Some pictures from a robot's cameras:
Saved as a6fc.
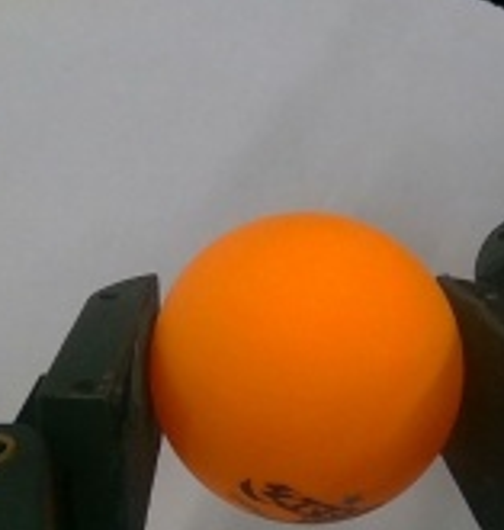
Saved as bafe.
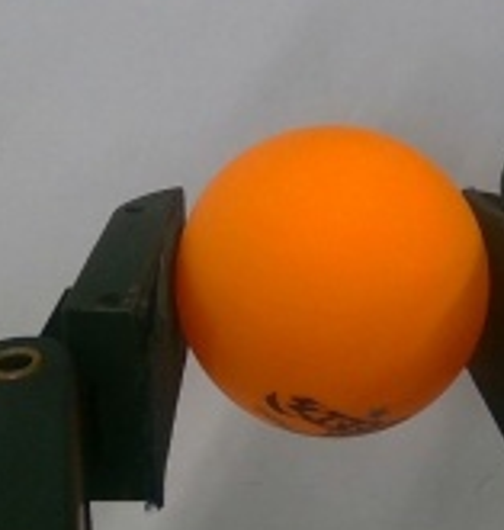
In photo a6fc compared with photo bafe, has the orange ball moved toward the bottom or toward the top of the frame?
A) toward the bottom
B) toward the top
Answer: A)
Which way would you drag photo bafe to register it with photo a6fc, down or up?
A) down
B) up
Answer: A)
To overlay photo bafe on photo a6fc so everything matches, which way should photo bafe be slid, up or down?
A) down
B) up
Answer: A)
